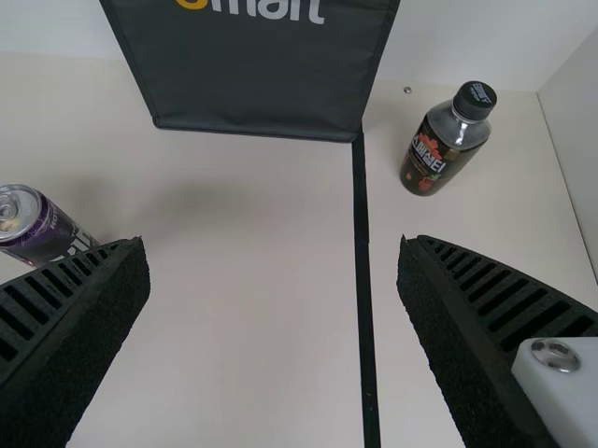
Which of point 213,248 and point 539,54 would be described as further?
point 539,54

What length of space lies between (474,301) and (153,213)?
448mm

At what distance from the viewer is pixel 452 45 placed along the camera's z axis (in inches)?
21.01

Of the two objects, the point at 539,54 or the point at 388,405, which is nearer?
the point at 388,405

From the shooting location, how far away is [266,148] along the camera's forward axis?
0.523 meters

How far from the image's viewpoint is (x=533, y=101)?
23.54 inches

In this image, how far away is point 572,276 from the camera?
0.472 meters

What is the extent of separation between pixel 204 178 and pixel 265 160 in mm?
88

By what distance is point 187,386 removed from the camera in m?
0.387

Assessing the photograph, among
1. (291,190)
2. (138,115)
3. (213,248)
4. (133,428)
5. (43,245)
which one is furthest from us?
(138,115)

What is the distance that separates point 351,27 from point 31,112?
46.6 cm

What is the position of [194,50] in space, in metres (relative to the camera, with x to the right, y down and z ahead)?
(-0.118, -0.194, 0.410)

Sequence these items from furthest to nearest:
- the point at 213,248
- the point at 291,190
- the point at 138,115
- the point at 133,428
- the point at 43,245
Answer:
1. the point at 138,115
2. the point at 291,190
3. the point at 213,248
4. the point at 133,428
5. the point at 43,245

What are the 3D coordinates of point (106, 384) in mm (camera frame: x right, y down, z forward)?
(-204, 169, 383)

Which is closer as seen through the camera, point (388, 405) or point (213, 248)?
point (388, 405)

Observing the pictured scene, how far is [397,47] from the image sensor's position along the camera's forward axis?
21.31 inches

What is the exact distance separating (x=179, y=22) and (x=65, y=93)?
0.904 ft

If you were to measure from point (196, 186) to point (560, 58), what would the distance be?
56.5 centimetres

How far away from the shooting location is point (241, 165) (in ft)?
1.666

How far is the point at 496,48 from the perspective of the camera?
534mm

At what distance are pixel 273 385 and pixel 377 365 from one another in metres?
0.117

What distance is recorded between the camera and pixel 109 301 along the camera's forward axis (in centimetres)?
9.0

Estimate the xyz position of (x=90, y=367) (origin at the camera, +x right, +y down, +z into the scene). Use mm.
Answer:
(-47, 32, 81)
